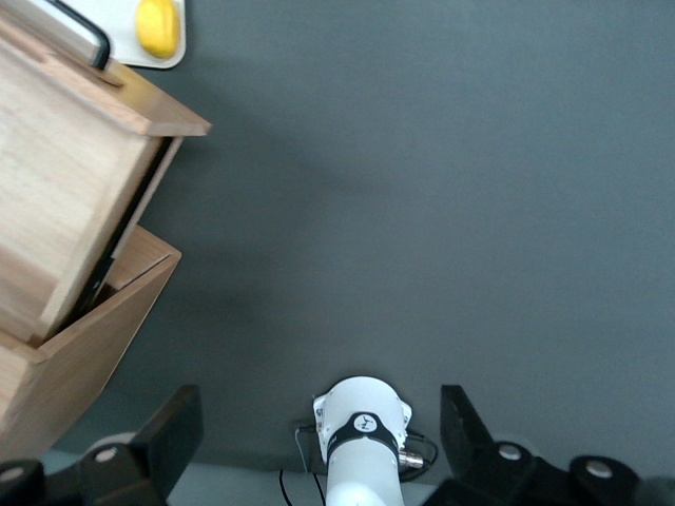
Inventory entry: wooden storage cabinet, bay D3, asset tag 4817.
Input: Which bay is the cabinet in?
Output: D3
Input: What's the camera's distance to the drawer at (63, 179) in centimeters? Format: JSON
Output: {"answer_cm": 36.1}
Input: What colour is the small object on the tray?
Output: Yellow
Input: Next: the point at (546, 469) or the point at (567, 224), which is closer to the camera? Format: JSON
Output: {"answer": "point at (546, 469)"}
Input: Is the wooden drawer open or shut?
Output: Open
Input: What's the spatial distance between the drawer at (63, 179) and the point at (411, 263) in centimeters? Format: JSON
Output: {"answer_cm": 50.6}
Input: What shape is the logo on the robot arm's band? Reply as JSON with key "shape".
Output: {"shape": "circle"}
